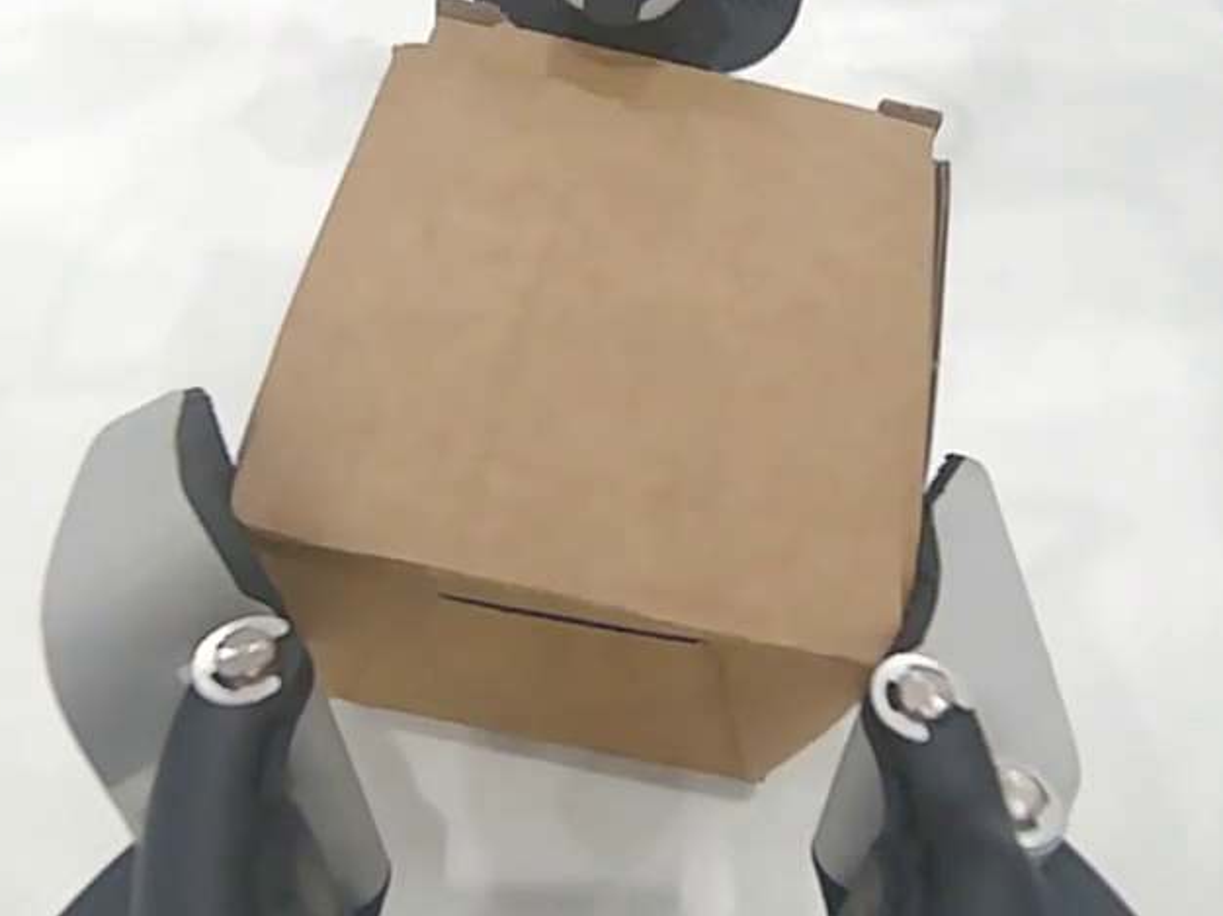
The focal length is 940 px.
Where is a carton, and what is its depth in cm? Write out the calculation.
Position in the image: (606, 334)
Edge pixels: (285, 324), (927, 475)
Size in the image = sqrt((927 - 285)**2 + (475 - 324)**2) = 660 px
Actual size ~ 8.0 cm
Depth = focal length * actual size / size in the image = 940 * 8.0 / 660 = 11.4 cm
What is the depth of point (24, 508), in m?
0.191
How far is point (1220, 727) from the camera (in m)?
0.189
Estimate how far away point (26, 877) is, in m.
0.151
